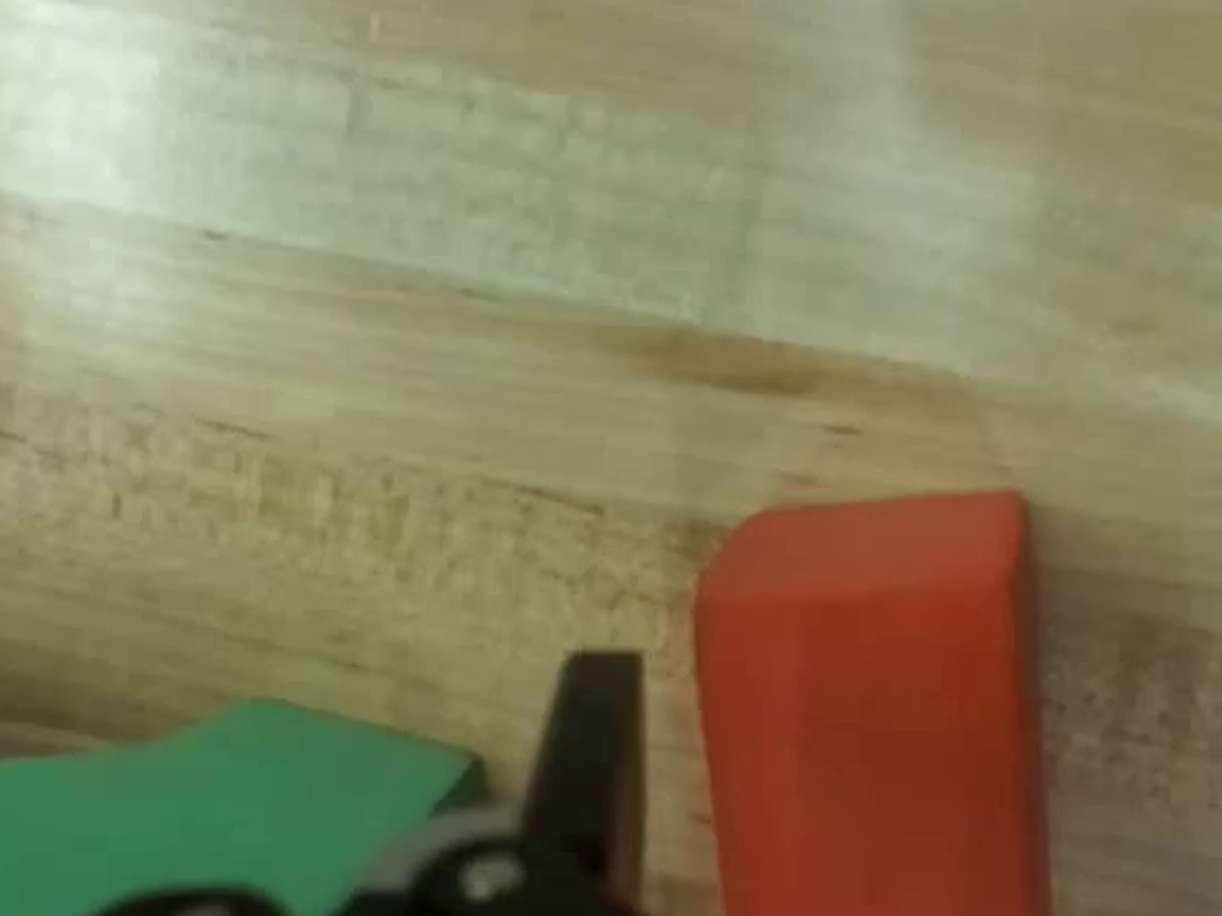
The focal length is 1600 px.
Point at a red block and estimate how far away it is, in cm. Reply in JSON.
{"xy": [862, 611], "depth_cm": 17.7}
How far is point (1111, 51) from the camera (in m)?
0.193
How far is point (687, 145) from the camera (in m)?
0.206
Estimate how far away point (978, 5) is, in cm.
19.5
